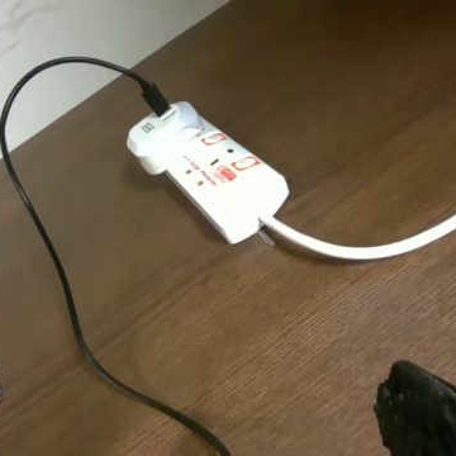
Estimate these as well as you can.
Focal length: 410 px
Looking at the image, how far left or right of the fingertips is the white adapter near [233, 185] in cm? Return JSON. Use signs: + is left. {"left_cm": -3.2}
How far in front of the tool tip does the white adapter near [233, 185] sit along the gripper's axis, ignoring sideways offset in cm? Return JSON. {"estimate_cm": 24.4}
